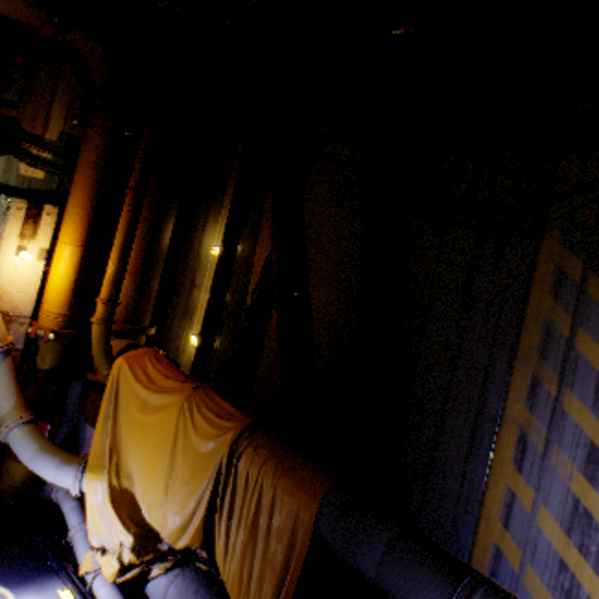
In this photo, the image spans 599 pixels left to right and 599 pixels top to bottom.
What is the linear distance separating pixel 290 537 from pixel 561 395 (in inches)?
102

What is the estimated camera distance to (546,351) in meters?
5.26

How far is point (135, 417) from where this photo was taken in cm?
734

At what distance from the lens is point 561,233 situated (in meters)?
5.20

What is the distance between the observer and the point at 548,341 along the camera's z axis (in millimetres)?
5247

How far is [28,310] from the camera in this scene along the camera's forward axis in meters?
7.99

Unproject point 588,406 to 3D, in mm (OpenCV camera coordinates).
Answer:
(2275, 784, 4998)

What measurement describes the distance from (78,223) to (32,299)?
1198mm

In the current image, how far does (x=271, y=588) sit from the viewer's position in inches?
222

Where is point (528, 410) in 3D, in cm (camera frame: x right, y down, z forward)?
(193, 88, 535)

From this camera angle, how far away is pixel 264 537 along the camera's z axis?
5.75 m

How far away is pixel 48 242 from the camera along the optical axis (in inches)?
311

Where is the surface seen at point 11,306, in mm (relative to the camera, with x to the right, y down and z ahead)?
(-3862, 45, 7834)

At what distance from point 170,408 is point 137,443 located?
0.71 m

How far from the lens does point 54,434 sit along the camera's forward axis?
8519mm
